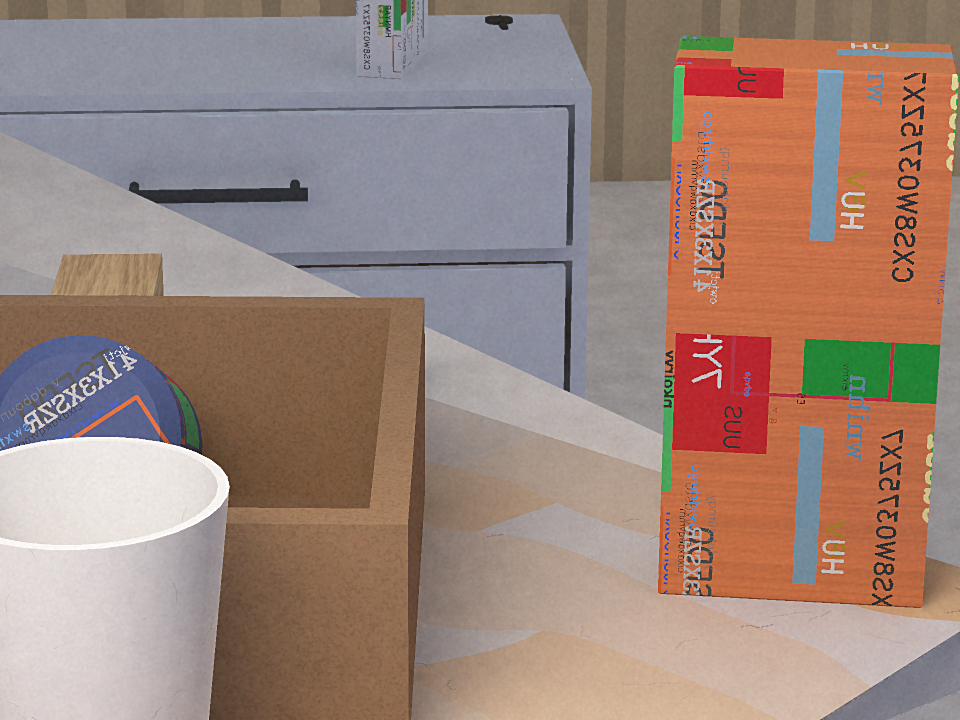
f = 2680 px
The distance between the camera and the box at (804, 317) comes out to 0.855 m.
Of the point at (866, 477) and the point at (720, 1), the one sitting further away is the point at (720, 1).
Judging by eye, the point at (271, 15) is 4.180 m from the camera.
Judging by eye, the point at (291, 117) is 2.142 m from the camera.
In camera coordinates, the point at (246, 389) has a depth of 0.950 m.
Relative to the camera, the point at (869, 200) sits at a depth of 0.839 m.
